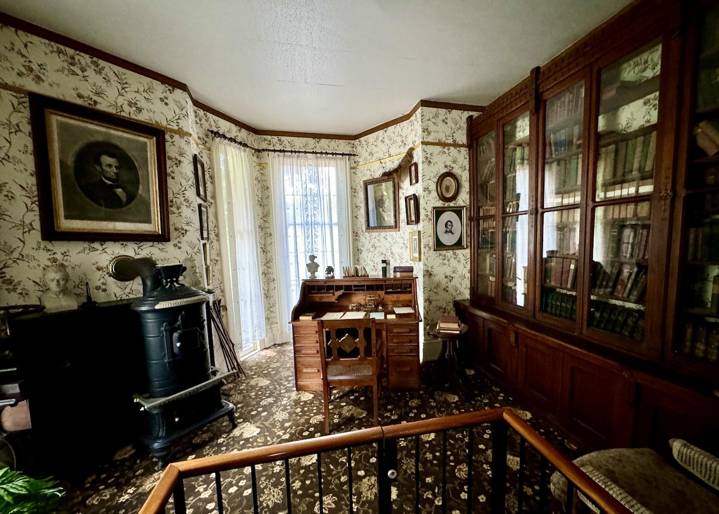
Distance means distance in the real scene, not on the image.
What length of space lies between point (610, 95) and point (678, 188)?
0.83 m

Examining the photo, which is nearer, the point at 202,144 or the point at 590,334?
the point at 590,334

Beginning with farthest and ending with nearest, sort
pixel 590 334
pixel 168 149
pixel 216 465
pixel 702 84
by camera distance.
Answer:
pixel 168 149 → pixel 590 334 → pixel 702 84 → pixel 216 465

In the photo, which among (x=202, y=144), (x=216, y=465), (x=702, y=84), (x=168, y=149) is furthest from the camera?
(x=202, y=144)

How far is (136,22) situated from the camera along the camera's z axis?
185 centimetres

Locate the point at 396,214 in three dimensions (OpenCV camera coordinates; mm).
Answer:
(508, -584, 3682)

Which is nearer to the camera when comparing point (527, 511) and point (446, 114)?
point (527, 511)

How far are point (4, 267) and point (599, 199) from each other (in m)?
4.13

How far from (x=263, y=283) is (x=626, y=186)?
388cm

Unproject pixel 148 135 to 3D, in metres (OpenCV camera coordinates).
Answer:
(-1.87, -1.07, 2.35)

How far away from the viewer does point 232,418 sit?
7.55ft

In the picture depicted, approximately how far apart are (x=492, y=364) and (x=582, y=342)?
3.28 ft

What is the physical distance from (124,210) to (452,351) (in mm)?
3238

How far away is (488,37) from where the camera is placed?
2.07 m

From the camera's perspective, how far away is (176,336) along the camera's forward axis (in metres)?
2.04

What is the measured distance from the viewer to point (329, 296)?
3.12 metres

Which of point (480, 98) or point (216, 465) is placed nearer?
point (216, 465)

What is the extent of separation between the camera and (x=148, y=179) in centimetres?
236

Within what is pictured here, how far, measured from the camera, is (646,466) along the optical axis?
1.28 metres

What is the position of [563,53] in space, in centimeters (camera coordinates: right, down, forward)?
(162, -161, 211)

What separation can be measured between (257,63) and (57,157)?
65.3 inches

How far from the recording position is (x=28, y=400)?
1633 millimetres

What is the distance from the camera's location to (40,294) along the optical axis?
6.18 feet
